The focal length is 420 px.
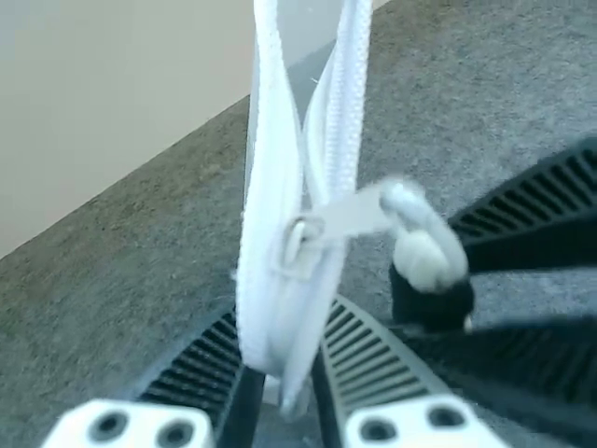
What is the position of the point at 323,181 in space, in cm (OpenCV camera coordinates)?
(0.6, -0.8, 10.2)

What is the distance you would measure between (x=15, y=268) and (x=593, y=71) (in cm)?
60.5

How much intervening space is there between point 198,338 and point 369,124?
35.1cm

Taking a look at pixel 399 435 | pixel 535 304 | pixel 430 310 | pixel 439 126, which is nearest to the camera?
pixel 399 435

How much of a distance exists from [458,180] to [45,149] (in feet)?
1.399

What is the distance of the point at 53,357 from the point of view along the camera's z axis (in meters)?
0.357

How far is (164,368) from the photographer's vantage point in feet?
0.301

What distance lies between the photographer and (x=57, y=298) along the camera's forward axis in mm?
408

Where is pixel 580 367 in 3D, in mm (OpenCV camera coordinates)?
(55, 30, 82)

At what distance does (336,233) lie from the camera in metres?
0.093

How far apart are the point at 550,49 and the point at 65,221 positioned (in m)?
0.547

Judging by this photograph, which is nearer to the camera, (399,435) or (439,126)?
(399,435)

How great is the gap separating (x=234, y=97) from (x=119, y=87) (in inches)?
5.53

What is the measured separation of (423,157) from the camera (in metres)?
0.357

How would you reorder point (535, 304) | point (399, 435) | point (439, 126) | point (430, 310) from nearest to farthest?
point (399, 435), point (430, 310), point (535, 304), point (439, 126)

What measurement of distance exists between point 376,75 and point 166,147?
0.272 metres

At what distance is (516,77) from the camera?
392 millimetres

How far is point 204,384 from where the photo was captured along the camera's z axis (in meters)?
0.089

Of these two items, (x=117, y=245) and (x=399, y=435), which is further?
(x=117, y=245)

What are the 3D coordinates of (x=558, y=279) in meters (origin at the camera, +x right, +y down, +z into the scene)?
(0.148, 0.038, 0.241)

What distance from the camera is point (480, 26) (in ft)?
1.553

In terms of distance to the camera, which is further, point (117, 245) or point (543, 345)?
point (117, 245)

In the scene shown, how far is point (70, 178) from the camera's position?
490mm
